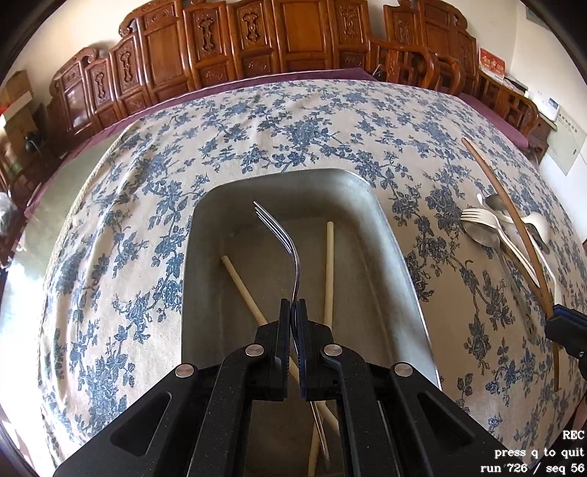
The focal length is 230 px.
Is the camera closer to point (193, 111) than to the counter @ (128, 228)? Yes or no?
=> no
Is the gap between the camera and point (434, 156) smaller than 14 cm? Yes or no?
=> no
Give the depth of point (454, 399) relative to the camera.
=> 10.7 cm
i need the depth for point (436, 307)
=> 14.8 cm
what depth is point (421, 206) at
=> 20.3 cm
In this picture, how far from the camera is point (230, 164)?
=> 25.1 cm
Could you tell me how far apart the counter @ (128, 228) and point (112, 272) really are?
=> 5.9 cm
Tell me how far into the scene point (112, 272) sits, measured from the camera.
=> 18.2 cm
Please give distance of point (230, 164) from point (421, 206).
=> 22.1 cm
